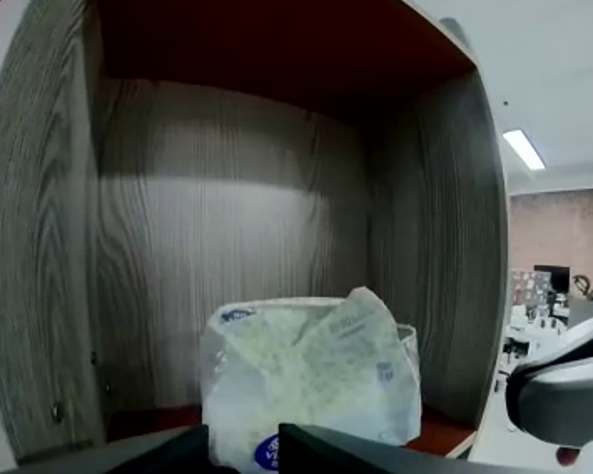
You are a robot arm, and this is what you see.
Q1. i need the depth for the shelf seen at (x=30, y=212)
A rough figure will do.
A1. About 55 mm.

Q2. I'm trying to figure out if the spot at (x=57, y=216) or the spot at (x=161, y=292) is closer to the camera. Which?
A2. The spot at (x=57, y=216).

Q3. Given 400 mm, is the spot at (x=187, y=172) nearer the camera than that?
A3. Yes.

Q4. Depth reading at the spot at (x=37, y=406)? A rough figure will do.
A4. About 39 mm.

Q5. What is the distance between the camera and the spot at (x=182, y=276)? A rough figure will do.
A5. About 166 mm.

